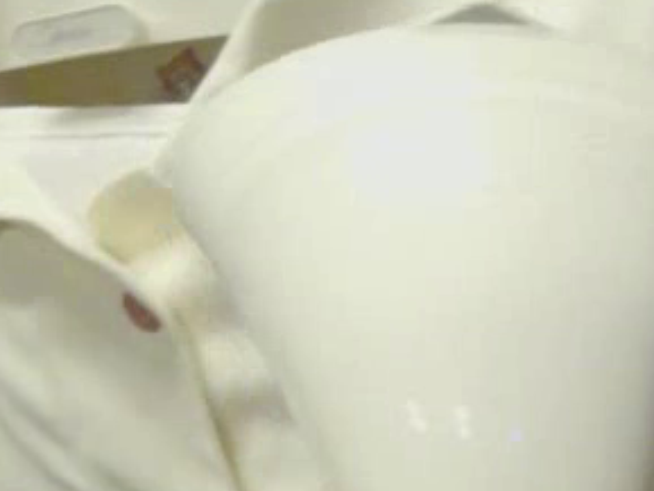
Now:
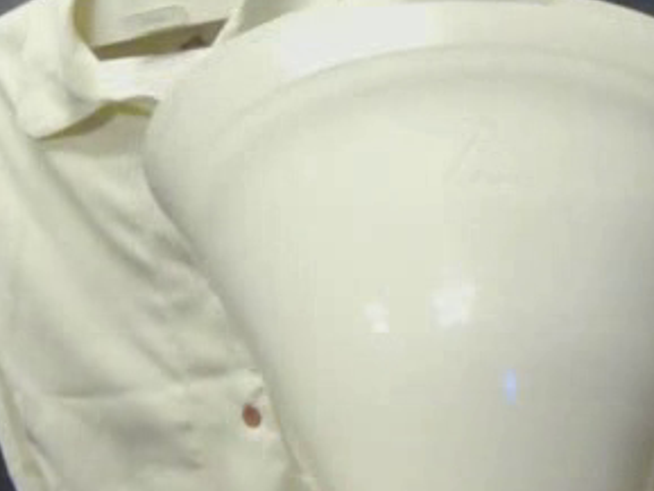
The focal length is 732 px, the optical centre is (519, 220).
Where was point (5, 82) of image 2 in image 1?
out of view
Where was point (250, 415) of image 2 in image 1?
out of view
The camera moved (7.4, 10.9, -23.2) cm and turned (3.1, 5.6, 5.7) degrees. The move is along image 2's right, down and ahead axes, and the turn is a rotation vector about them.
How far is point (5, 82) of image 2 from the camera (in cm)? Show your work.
Match in image 1: out of view, so can't triangulate
Depth by eye ≈ 38.4 cm
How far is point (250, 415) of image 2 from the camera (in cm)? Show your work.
Match in image 1: out of view, so can't triangulate
Depth by eye ≈ 41.5 cm
